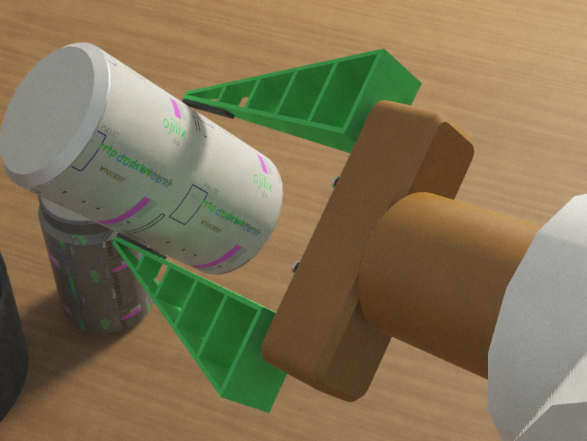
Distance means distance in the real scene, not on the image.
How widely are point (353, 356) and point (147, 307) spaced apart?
0.465 metres

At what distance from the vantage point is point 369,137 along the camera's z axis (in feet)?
1.091

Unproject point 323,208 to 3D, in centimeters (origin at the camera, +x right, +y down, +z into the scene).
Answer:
(2.7, -1.1, 86.0)

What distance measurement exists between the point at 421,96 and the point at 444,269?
28.04 inches

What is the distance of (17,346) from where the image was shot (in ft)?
2.300

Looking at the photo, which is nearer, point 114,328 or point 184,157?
point 184,157

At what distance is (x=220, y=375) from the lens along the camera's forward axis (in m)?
0.348

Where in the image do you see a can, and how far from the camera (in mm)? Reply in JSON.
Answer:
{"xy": [139, 161], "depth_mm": 383}

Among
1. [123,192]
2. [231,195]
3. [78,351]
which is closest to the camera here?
[123,192]

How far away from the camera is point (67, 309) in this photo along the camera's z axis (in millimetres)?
746

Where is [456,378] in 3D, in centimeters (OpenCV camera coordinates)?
(12.8, 12.4, 73.4)

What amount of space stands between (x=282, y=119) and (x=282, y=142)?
1.810 ft

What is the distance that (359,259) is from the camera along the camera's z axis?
31.6 cm

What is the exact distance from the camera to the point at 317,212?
0.857 m

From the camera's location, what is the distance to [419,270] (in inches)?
11.35

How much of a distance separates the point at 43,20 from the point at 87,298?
1.511ft

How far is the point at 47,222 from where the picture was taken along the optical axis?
0.684 meters

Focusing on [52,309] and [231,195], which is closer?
[231,195]
